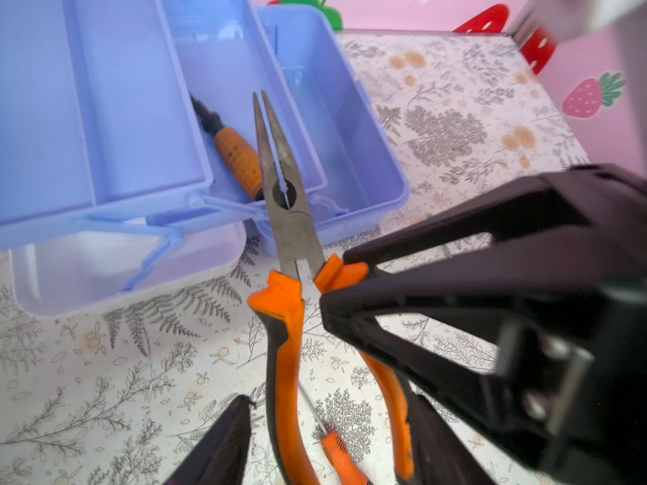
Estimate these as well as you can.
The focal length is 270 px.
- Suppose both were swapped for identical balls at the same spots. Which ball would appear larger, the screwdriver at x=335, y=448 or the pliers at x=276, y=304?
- The pliers.
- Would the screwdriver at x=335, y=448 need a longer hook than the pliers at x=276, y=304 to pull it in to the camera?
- Yes.
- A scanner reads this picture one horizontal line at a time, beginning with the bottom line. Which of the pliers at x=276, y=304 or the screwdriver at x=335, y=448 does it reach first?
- The screwdriver.
